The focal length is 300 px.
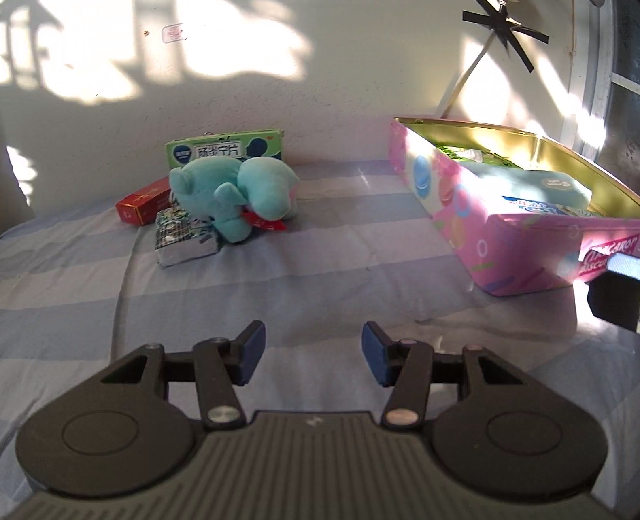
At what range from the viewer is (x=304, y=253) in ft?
0.817

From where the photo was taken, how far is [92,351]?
6.49 inches

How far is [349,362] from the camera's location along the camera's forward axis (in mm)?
168

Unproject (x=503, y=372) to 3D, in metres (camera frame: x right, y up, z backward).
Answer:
(0.055, -0.034, -0.073)

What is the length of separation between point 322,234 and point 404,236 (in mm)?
74

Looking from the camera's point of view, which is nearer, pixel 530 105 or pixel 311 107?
pixel 311 107

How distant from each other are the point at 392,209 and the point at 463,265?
106 mm

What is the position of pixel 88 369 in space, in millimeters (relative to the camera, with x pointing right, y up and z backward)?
(-159, -76, -153)

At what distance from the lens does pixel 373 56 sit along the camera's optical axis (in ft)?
1.140

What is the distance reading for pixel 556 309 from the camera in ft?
0.610

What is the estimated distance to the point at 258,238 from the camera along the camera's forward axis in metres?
0.267

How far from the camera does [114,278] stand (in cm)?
22.7

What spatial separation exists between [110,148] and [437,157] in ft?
1.391

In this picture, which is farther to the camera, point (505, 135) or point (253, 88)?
point (505, 135)

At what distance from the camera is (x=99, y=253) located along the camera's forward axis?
258 millimetres

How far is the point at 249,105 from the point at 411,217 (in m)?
0.256

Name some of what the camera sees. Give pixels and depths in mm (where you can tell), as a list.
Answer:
- teal plush elephant (235,196): 220 mm
- red cardboard carton (144,199): 299 mm
- green printed box (224,153)
- crinkled silver foil packet (183,239): 233 mm
- striped blue-grey cloth (320,272): 230 mm

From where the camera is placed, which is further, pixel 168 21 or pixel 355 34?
pixel 355 34
